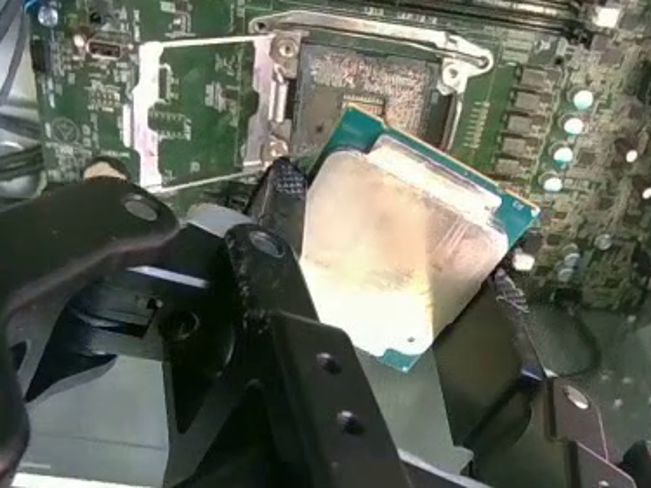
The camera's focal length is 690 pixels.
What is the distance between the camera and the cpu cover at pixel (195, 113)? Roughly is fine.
312mm

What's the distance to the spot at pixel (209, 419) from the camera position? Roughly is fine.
96mm

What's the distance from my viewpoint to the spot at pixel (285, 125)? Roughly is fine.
308mm

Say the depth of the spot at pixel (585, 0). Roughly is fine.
275mm

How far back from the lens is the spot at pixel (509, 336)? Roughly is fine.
132mm

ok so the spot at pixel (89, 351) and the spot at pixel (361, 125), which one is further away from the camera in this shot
the spot at pixel (361, 125)

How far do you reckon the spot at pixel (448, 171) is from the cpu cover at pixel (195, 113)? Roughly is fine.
197mm

